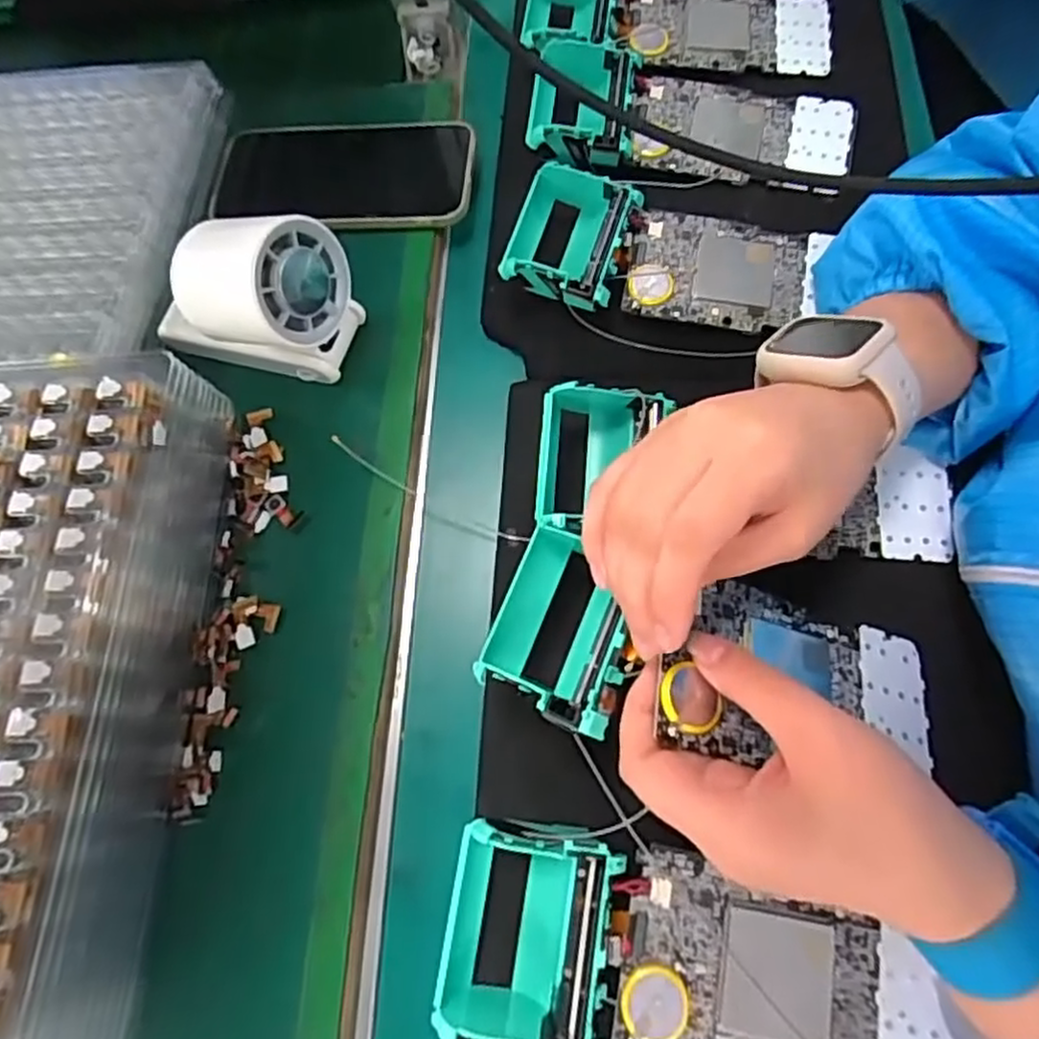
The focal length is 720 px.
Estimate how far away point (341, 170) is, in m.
0.438
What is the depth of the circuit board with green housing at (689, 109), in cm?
42.2
